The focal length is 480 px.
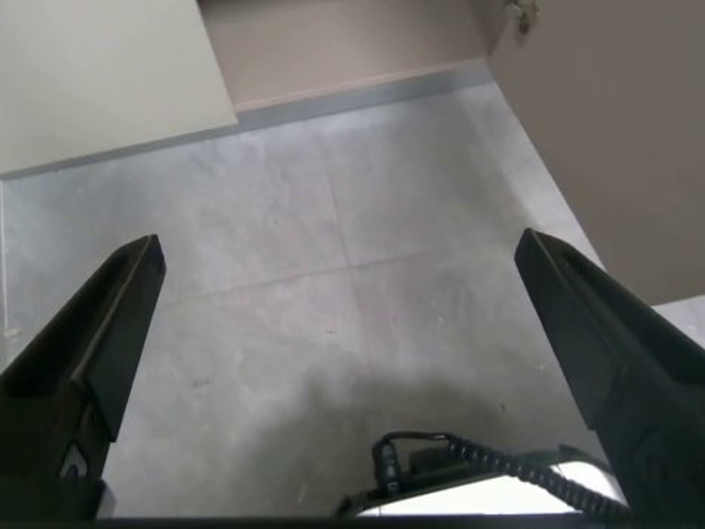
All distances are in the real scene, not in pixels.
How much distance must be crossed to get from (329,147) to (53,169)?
0.469 m

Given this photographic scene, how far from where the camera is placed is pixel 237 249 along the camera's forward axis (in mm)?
762

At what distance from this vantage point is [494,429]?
732mm

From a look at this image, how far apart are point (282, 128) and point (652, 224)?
21.58 inches

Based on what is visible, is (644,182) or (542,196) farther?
(542,196)

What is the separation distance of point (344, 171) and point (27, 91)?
463mm

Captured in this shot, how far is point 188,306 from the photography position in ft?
2.410

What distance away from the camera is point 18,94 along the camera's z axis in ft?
1.729

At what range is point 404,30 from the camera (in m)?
0.731

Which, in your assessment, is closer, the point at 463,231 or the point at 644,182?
the point at 644,182

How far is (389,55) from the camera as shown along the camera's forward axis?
28.61 inches

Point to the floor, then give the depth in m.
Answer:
[325,294], 0.756 m

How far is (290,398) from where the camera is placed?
716 mm

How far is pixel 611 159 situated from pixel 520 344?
30.5 centimetres

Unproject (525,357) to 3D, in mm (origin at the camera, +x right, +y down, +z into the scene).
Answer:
(262, 143, 758)

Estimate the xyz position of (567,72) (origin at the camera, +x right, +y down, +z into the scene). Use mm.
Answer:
(255, -229, 598)

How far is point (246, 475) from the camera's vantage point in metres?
0.688
